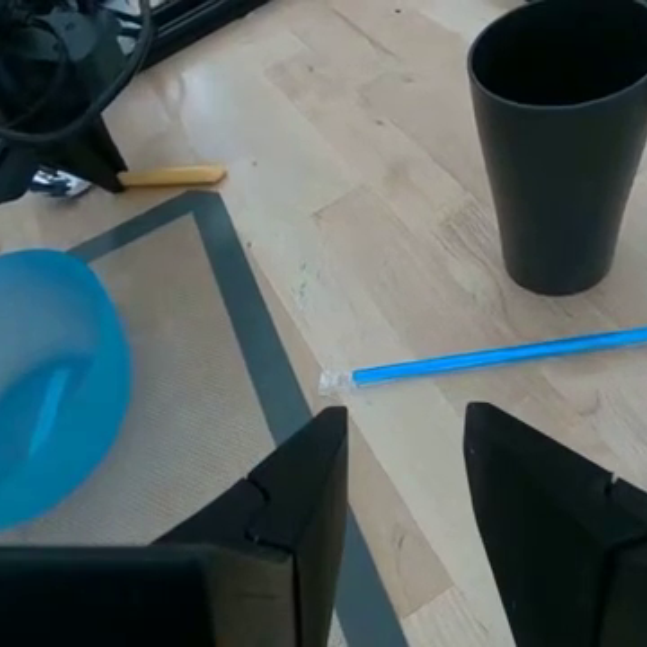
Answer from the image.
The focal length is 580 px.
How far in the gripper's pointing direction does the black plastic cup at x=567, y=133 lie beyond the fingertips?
136 mm.
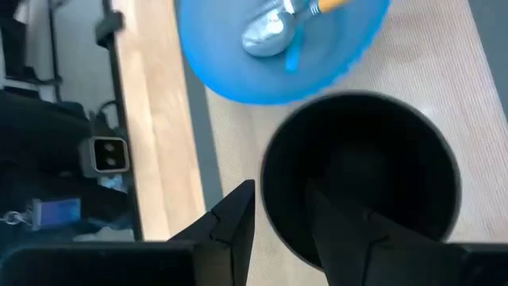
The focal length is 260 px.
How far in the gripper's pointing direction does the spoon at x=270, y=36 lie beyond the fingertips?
167 mm.
